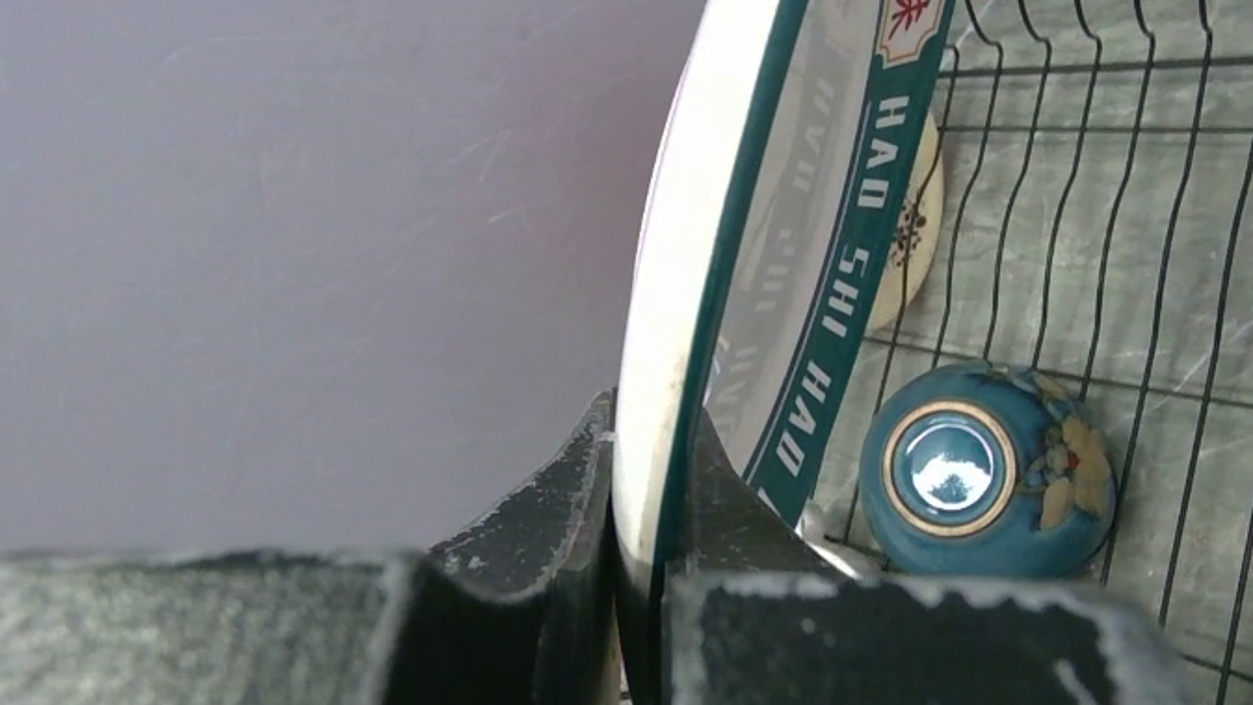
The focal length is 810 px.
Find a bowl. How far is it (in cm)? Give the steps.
Pixel: (988, 480)
Opposite edges: (861, 463), (1112, 472)
Apparent size = sqrt((1112 - 861)^2 + (472 - 463)^2) = 251 px
True size ≈ 11.2 cm
Distance from the camera = focal length * true size / apparent size = 810 * 11.2 / 251 = 36.1 cm
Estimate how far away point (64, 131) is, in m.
0.31
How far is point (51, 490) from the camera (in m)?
0.33
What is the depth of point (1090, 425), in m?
0.38
